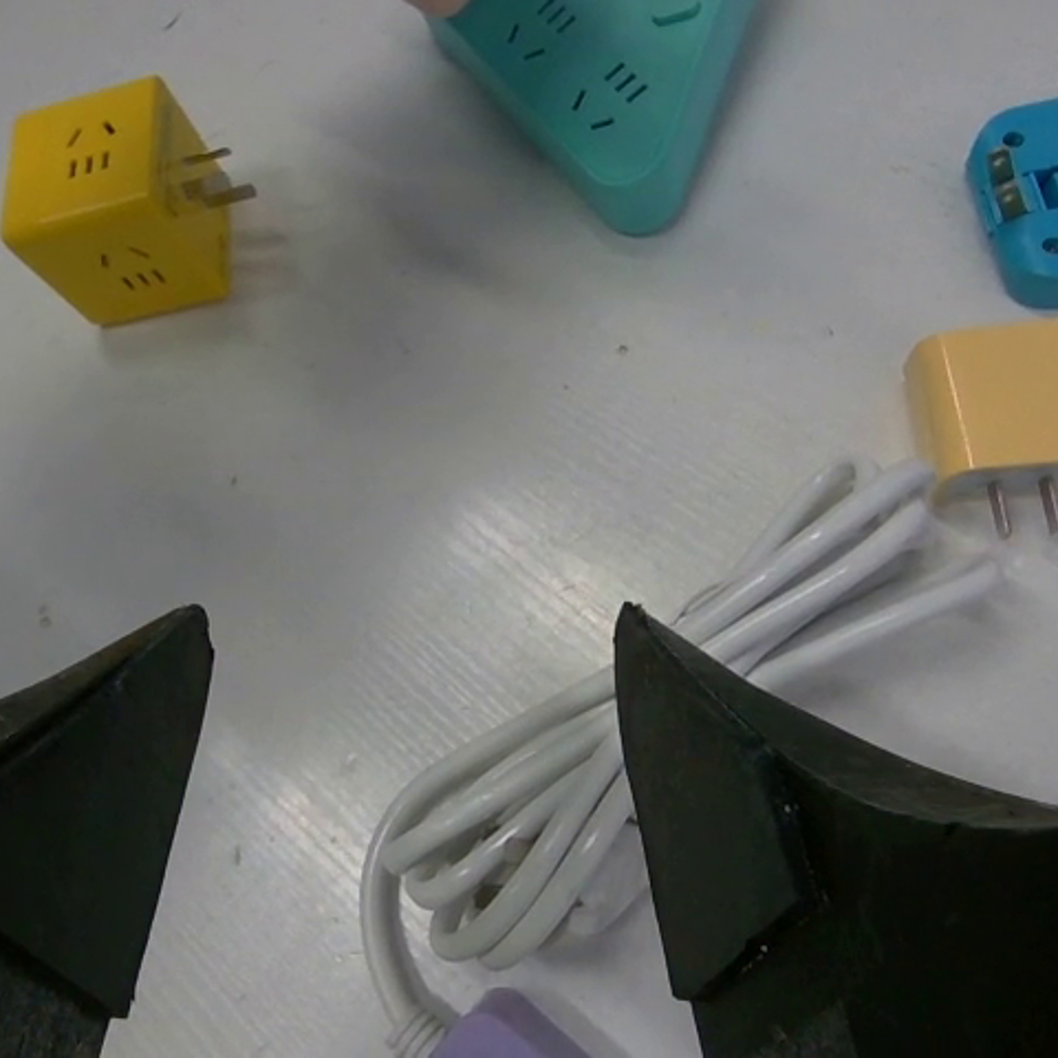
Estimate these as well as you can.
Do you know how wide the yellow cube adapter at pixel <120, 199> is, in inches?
I'd say 3.1 inches.

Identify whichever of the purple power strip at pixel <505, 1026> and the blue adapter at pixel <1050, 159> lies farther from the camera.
My answer is the blue adapter.

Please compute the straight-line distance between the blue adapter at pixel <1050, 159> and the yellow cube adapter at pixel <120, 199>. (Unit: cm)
roughly 29.2 centimetres

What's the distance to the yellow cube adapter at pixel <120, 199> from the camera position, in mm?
About 287 millimetres from the camera.

